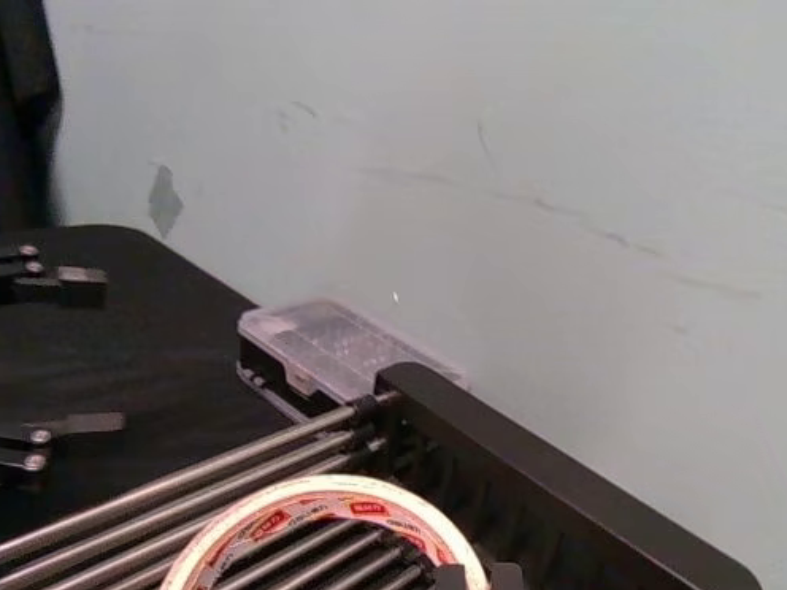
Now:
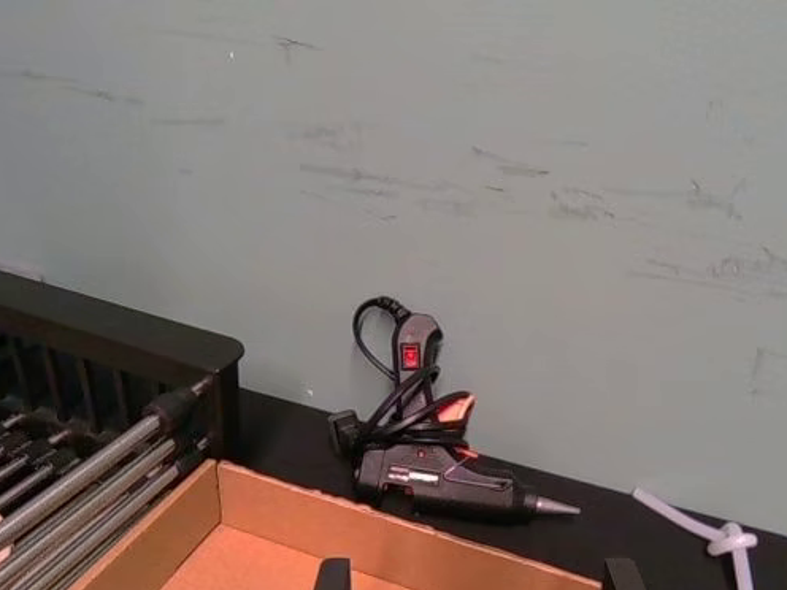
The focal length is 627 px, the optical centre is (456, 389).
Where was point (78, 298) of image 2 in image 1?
[558, 457]
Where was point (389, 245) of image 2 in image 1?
out of view
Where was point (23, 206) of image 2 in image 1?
[477, 316]
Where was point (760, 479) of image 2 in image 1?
out of view
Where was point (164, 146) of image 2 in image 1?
[665, 302]
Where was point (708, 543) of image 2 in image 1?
out of view
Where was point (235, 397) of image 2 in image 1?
out of view
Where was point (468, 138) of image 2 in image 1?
out of view
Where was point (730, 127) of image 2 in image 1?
out of view
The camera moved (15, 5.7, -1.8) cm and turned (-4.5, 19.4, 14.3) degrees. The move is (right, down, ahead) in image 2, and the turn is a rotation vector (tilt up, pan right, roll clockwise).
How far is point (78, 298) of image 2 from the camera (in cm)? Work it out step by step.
Same point in image 1: (558, 457)
Lens distortion: small
Corrected for the turn = (558, 457) rotated by (4.5, -19.4, -14.3) degrees = (353, 407)
Parallax in x = 353 - 78 = 275 px
Pixels from centre = 353 - 456 = -103 px
Depth = (focal length × move right - pixels from centre × move ahead) / parallax = (627 × 15 - (-103) × (-1.8)) / 275 = (9405 - 185.4) / 275 = 9219.6 / 275 = 33.5 cm
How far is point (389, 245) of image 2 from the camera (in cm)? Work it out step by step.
Same point in image 1: out of view, so can't triangulate
Estimated depth ≈ 35.1 cm
